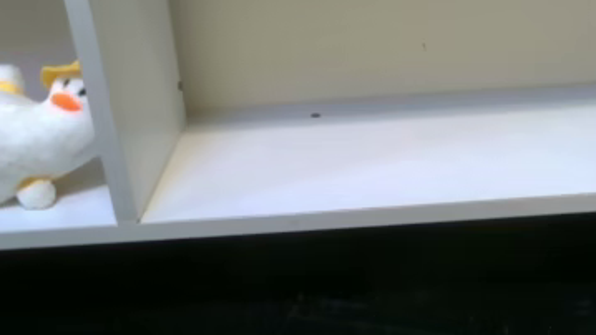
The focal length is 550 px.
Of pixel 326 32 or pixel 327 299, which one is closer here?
pixel 327 299

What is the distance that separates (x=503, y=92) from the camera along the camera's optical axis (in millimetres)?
479

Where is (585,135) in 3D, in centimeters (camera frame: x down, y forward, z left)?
(-2.3, 38.8, -20.4)

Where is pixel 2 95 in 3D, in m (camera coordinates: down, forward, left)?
(-0.045, 0.337, 0.183)

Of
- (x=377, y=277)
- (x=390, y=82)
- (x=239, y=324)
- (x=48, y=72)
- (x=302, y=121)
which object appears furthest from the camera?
(x=390, y=82)

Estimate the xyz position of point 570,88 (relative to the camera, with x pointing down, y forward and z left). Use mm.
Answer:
(-68, 477, -236)

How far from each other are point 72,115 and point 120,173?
5.8 cm

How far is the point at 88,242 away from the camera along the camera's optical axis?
1.038 ft

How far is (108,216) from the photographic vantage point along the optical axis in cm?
32.1

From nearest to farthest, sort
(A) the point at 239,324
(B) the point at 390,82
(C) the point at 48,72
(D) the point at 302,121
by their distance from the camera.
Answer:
(C) the point at 48,72
(A) the point at 239,324
(D) the point at 302,121
(B) the point at 390,82

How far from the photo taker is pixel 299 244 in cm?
44.5

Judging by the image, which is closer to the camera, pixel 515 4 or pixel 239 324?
pixel 239 324

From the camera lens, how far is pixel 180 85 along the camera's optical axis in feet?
1.512

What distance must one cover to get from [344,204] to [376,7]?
212mm

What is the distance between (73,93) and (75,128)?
22mm

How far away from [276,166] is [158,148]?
0.267 feet

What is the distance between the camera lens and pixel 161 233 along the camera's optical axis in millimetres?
315

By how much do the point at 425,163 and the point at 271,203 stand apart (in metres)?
0.110

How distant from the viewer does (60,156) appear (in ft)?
1.096

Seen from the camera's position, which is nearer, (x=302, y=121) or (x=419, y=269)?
(x=419, y=269)

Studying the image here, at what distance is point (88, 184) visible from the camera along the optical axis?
356mm

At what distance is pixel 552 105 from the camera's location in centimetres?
44.3

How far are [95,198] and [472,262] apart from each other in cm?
27.2
